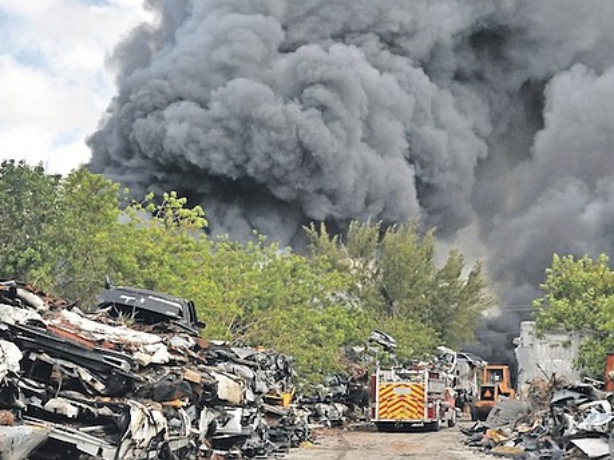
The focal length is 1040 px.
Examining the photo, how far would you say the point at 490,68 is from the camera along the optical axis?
72018 mm

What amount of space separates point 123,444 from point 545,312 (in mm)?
26957

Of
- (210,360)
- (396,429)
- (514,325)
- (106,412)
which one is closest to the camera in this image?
(106,412)

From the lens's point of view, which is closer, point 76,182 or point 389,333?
point 76,182

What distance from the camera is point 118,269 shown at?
25918 mm

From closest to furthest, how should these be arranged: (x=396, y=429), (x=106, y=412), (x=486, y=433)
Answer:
(x=106, y=412)
(x=486, y=433)
(x=396, y=429)

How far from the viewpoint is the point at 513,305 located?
2715 inches

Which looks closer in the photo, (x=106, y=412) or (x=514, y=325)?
(x=106, y=412)

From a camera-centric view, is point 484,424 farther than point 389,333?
No

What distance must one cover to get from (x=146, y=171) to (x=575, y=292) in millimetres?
26237

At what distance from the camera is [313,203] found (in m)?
64.1

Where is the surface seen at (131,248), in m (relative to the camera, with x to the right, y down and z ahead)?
(-4.34, 0.45, 26.06)

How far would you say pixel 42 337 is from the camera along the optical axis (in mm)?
12245

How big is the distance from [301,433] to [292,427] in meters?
1.07

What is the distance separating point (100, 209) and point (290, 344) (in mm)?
8963

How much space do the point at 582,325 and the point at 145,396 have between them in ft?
78.7

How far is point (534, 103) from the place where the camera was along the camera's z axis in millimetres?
73475

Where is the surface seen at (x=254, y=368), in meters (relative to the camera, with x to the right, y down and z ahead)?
(-1.07, 2.84, 21.42)

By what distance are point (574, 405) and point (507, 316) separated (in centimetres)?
4902

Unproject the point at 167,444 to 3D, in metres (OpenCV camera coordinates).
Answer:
(-1.96, 3.03, 14.81)

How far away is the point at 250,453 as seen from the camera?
71.5 ft

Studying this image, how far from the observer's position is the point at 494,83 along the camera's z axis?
237 feet

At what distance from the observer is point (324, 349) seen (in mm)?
34420
